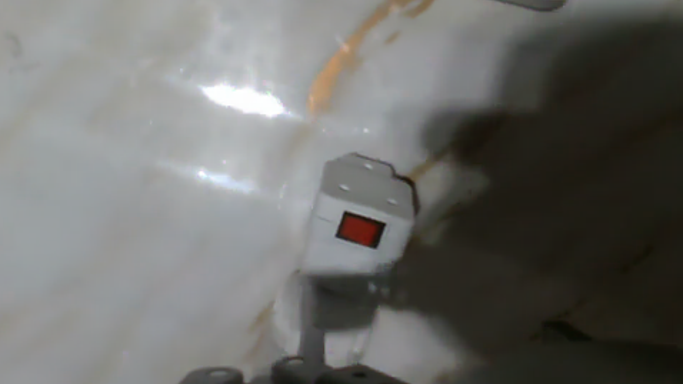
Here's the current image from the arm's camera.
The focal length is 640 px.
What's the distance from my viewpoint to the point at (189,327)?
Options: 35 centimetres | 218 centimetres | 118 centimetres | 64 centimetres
35 centimetres
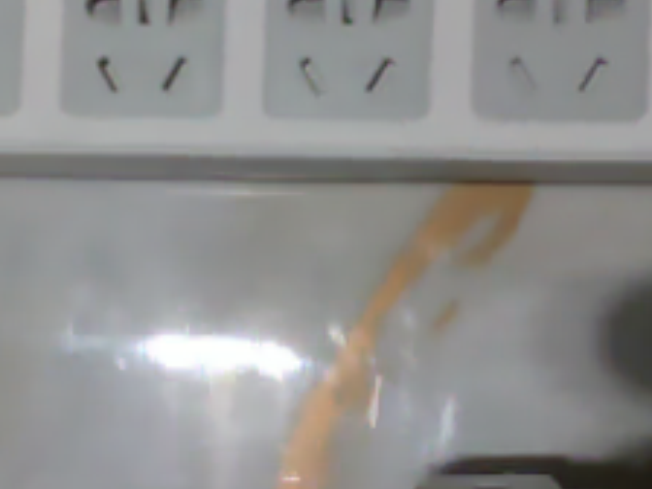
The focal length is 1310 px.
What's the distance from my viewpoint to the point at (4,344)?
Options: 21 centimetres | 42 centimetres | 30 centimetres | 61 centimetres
30 centimetres
